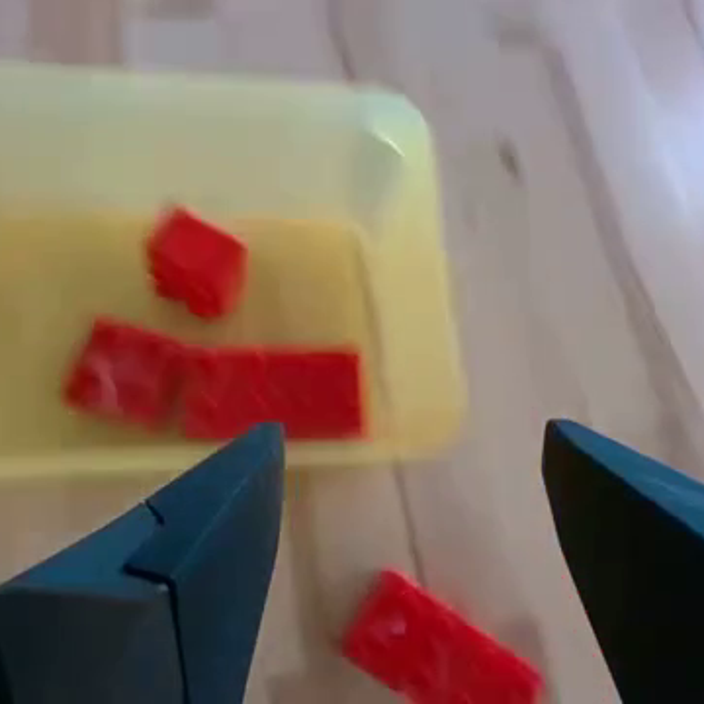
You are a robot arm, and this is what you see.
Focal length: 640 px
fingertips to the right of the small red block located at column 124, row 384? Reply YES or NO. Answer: YES
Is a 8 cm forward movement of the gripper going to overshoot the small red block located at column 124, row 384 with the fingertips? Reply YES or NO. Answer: NO
